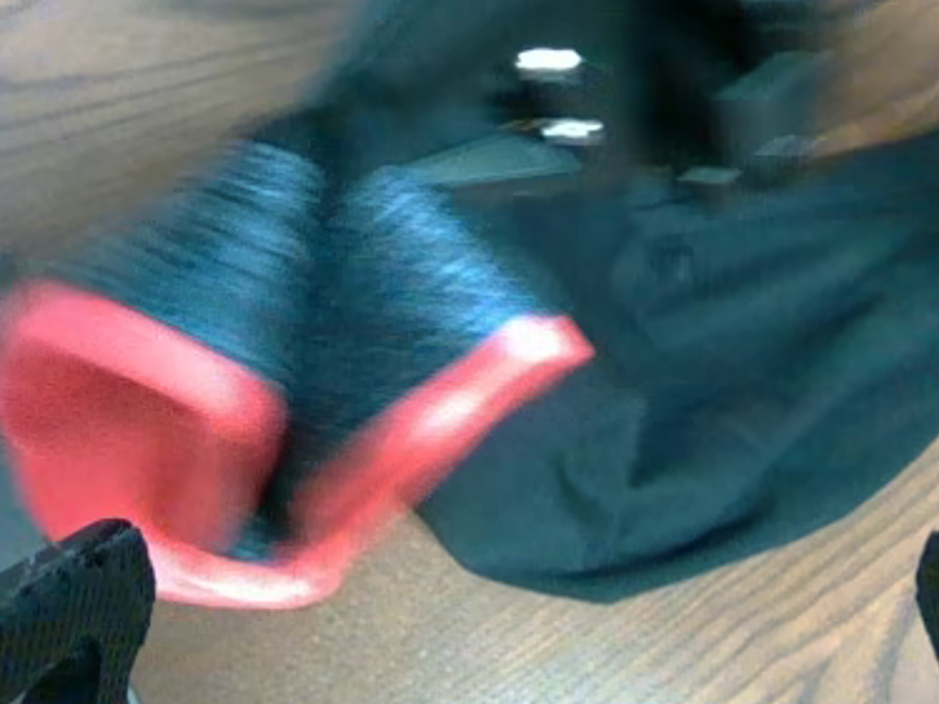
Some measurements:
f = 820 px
Query: Tell me the distance from the viewpoint to the dark cloth at [810, 319].
Result: 0.406 meters
Query: Lateral offset, tool tip to the dark cloth at [810, 319]?
Result: 0.135 meters to the right
